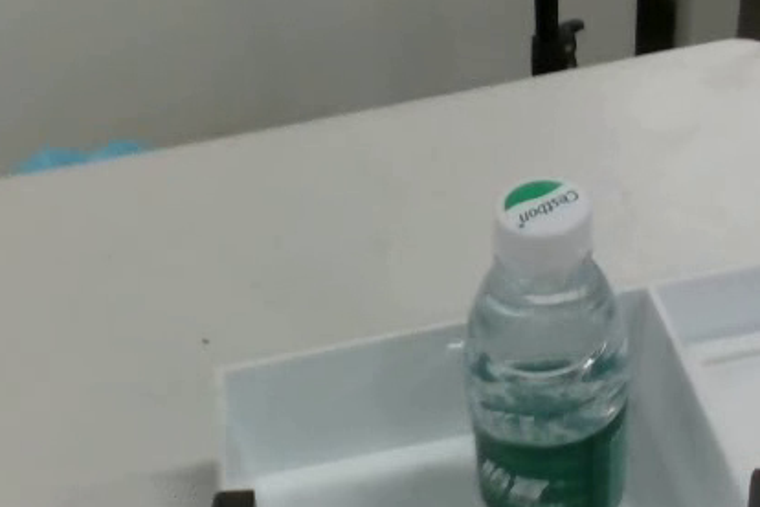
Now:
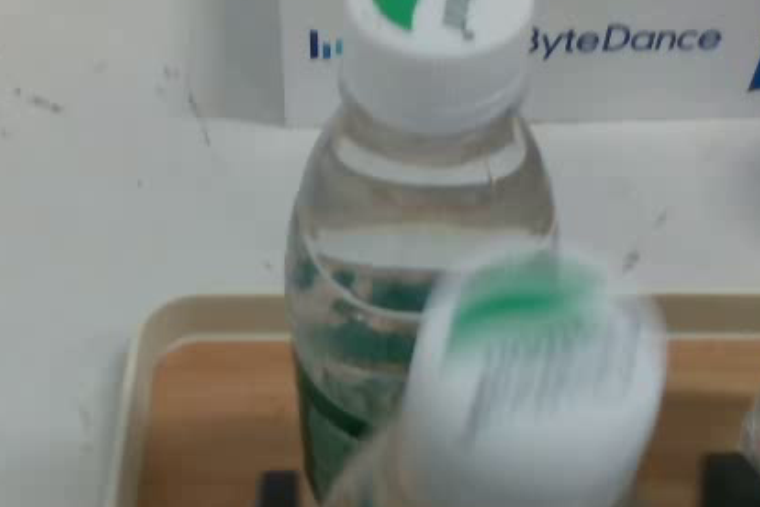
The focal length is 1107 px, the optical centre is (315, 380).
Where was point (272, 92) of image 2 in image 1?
out of view
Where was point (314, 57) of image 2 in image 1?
out of view
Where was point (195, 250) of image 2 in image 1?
out of view
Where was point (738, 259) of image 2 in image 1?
out of view
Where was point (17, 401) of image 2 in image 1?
out of view
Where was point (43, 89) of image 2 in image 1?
out of view
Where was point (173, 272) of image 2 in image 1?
out of view
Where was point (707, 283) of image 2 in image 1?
out of view
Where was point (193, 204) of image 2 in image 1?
out of view
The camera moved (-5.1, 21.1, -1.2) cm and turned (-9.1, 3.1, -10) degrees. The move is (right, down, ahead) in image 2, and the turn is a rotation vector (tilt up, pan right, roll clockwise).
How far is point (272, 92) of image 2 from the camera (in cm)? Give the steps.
Match in image 1: out of view, so can't triangulate
Depth by eye ≈ 43.5 cm
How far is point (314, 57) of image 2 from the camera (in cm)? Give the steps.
Match in image 1: out of view, so can't triangulate
Depth by eye ≈ 40.7 cm
